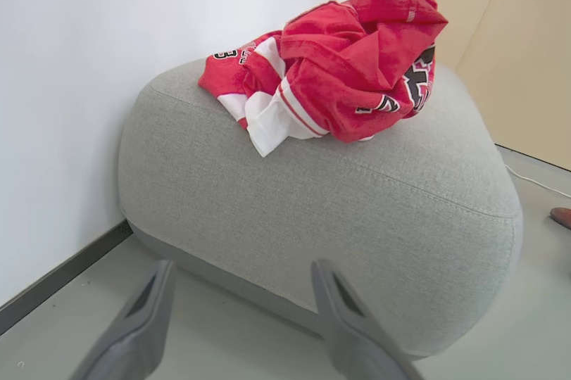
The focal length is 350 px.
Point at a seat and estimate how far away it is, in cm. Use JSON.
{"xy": [336, 210], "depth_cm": 40.6}
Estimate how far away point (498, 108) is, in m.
1.63
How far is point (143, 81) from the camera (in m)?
0.54
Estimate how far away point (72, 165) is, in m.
0.49
